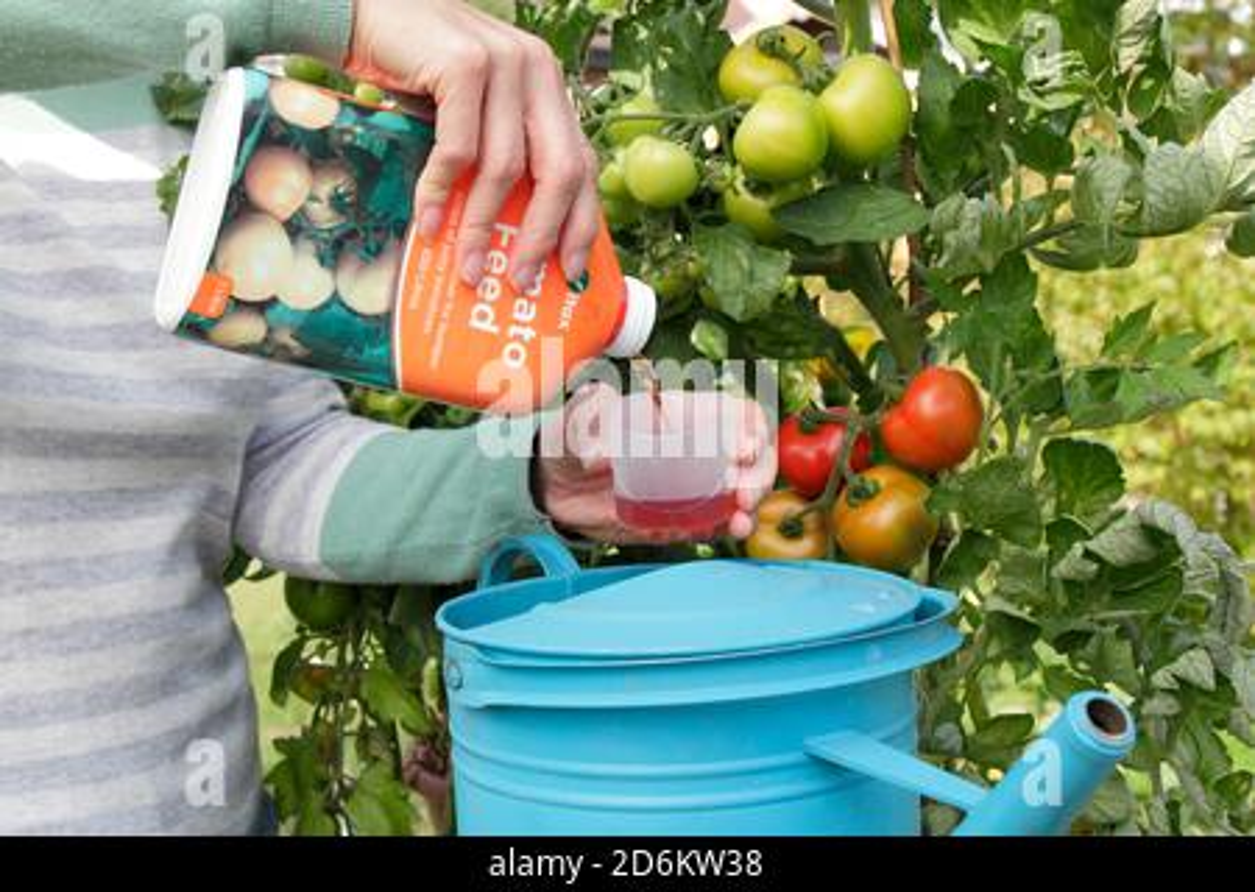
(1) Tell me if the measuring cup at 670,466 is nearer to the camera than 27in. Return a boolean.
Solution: False
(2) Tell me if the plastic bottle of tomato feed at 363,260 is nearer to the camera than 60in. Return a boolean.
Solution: True
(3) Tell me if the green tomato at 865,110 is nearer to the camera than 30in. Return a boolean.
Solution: False
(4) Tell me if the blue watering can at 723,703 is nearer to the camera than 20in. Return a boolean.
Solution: False
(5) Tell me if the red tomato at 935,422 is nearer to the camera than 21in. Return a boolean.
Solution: False
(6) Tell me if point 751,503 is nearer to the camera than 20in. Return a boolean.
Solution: False
